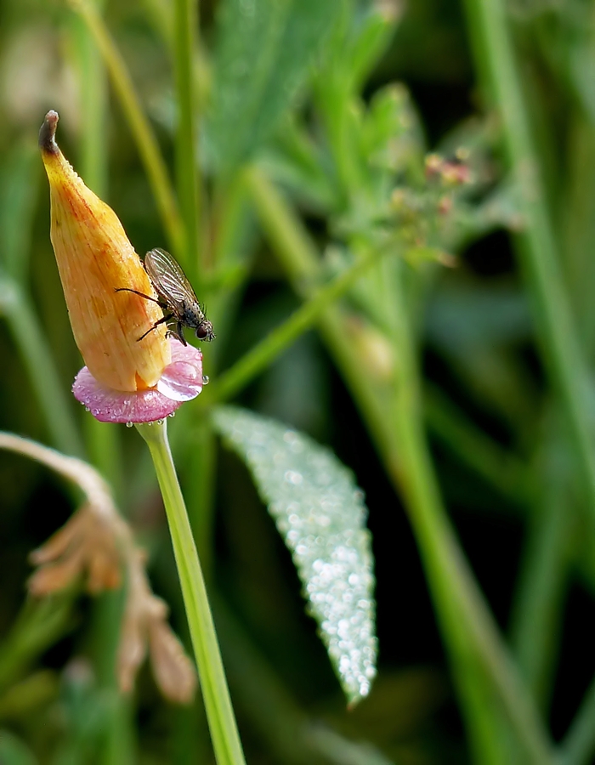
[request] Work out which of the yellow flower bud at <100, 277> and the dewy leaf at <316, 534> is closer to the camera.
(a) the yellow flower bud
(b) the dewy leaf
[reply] (a) the yellow flower bud
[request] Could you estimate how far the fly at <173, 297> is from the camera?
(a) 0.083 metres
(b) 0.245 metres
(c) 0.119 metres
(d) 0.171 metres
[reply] (c) 0.119 metres
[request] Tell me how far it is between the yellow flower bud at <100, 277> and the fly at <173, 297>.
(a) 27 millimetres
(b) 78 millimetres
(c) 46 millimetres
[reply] (a) 27 millimetres
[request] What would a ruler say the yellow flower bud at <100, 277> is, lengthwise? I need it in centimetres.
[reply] 1.9 centimetres.
